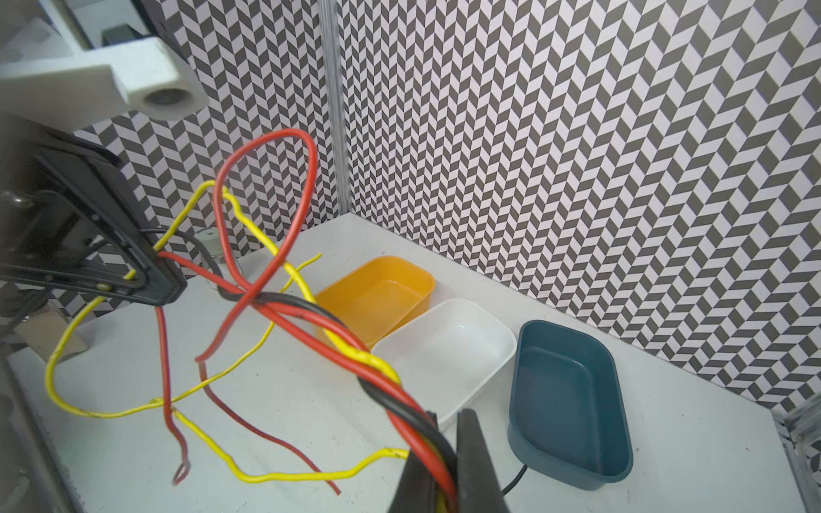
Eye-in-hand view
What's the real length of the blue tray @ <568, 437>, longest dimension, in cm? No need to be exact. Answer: about 24 centimeters
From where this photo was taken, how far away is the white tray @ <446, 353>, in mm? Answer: about 576 millimeters
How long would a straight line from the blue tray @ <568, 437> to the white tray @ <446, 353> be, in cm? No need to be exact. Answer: about 24 centimeters
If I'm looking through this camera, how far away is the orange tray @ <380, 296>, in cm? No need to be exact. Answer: about 70 centimeters
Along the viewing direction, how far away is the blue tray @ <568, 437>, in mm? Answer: about 445 millimeters
